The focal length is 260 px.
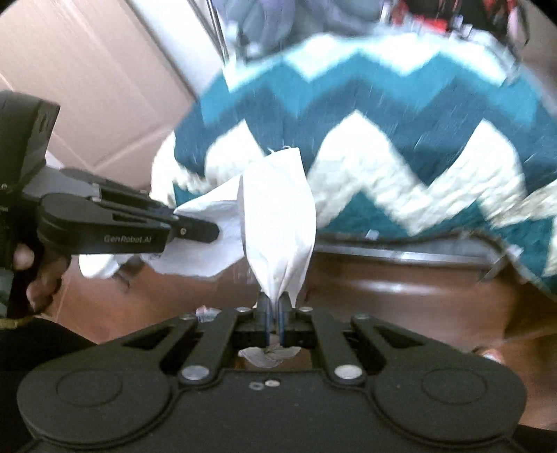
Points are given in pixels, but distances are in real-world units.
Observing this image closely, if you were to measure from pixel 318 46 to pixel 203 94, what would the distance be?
25.3 cm

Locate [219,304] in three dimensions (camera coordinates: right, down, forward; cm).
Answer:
(-14.7, 18.1, 66.7)

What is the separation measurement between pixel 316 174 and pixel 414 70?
229mm

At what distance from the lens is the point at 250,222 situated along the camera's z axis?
139 millimetres

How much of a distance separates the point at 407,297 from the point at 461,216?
26.8 centimetres

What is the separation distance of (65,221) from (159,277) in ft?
2.467

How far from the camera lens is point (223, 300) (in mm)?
670

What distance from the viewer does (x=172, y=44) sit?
623 mm

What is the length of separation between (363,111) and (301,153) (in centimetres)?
9.5

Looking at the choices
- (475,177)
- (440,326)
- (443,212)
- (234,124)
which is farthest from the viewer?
(440,326)

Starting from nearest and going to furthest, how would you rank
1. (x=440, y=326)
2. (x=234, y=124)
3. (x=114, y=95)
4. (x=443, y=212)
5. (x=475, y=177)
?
1. (x=475, y=177)
2. (x=443, y=212)
3. (x=234, y=124)
4. (x=440, y=326)
5. (x=114, y=95)

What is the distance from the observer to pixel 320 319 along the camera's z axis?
92 mm

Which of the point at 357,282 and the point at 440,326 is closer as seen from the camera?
the point at 440,326

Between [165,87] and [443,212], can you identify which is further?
[165,87]

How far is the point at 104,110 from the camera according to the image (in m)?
0.740

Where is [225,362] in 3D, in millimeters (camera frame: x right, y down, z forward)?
(-14, 36, 66)

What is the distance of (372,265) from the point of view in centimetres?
56.4

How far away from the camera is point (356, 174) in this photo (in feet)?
0.940

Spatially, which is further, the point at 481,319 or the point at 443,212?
the point at 481,319

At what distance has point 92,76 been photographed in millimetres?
600

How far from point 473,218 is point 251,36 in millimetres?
524

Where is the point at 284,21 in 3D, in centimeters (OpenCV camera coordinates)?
(1.8, -40.2, 36.3)

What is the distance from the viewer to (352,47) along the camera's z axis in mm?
369
